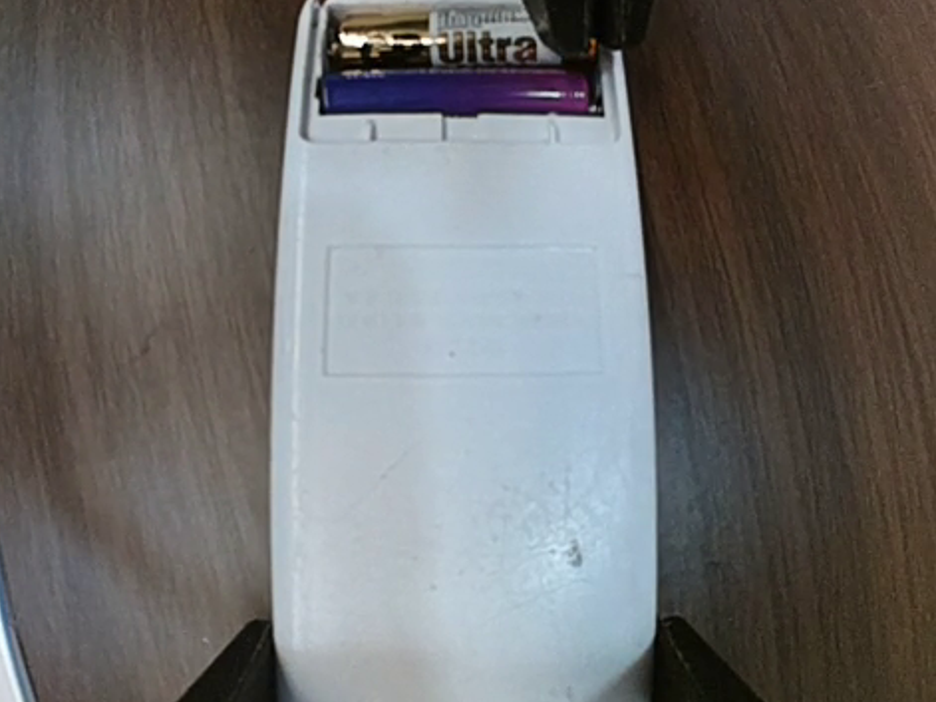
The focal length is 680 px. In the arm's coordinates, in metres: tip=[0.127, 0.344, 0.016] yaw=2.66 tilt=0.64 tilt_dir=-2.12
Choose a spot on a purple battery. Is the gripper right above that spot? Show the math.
Purple battery: at (358, 92)
Spot straight below the gripper: (463, 646)
Gap right in the image ≈ -0.016 m
Gap up in the image ≈ 0.085 m
Image right, in the arm's axes = (cos(yaw), sin(yaw)) = (cos(2.66), sin(2.66)) = (-0.886, 0.463)
Image up, in the arm's axes = (-sin(yaw), cos(yaw)) = (-0.463, -0.886)
Move = gap right × image right + gap up × image up = -0.016 × (-0.886, 0.463) + 0.085 × (-0.463, -0.886) = (-0.025, -0.083) m
New position = tip + move = (0.127, 0.344) + (-0.025, -0.083) = (0.102, 0.261) m
Distance to move = √((-0.025)² + (-0.083)²) = 0.087 m
Lined up (within 0.02 m)? 0.087 ≥ 0.02, so no
